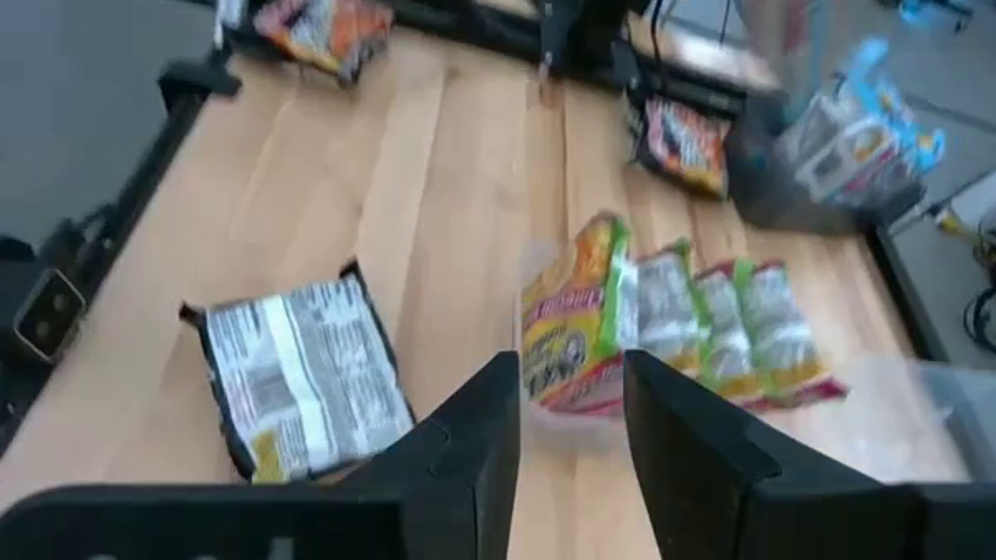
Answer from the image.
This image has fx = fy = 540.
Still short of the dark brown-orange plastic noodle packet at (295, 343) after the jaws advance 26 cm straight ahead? no
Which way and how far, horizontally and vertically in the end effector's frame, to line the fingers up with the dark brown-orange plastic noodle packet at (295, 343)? Aligning the claw with the dark brown-orange plastic noodle packet at (295, 343) in gripper coordinates takes 15.3 cm left and 9.6 cm down.
